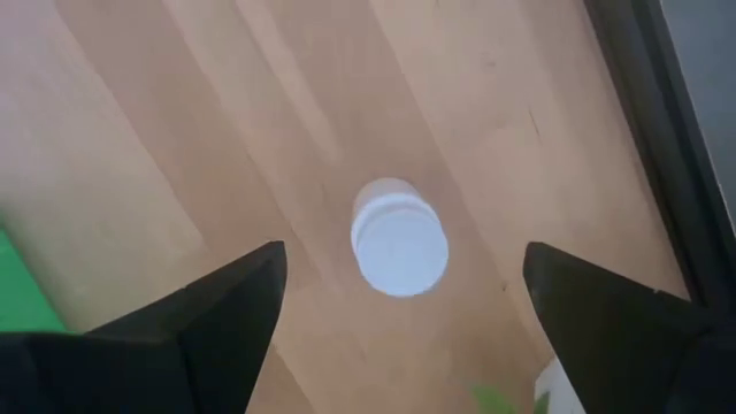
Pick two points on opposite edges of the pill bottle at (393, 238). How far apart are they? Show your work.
Physical span ≈ 3.6 cm
Endpoints: (353, 253), (440, 222)
Span in the image = √((440 - 353)² + (253 - 222)²) = 92 px
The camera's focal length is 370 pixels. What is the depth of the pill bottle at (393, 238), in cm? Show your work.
Depth = focal length × physical span / span in the image = 370 × 3.6 / 92 = 14.5 cm
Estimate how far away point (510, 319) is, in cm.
23.6
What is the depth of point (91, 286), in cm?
21.9
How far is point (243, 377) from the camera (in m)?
0.086
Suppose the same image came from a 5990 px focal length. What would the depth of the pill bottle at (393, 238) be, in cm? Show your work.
Depth = focal length × physical span / span in the image = 5990 × 3.6 / 92 = 234.4 cm
